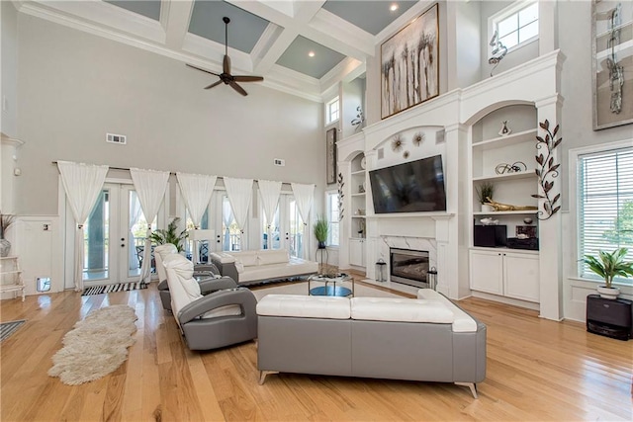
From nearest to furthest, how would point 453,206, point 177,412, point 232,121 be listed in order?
point 177,412 → point 453,206 → point 232,121

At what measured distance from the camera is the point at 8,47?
499cm

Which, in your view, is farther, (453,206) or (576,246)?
(453,206)

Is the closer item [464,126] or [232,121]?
[464,126]

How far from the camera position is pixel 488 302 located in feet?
15.8

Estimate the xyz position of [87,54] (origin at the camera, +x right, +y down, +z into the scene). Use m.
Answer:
(-5.05, -3.45, 5.96)

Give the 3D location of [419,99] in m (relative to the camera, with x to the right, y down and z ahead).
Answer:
(2.17, -2.35, 5.67)

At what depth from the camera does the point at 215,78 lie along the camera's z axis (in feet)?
24.4

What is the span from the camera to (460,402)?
2.17 metres

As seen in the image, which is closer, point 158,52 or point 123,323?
point 123,323

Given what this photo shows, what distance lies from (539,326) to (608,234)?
1598mm

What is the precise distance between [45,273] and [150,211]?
2.20 meters

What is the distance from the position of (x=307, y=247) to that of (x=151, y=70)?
6.39 meters

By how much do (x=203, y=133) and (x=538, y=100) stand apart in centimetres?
719

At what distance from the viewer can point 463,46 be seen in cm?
512

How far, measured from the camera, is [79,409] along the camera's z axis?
2.11 m

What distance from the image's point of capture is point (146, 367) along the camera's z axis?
2.73 metres

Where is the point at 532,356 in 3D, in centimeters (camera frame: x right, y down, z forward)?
(233, 157, 291)

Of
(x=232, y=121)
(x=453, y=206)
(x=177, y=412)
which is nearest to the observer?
(x=177, y=412)

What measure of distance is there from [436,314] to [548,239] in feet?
10.5

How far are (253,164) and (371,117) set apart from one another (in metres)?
3.62

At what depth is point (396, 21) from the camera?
241 inches

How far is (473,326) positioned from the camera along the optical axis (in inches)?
83.7
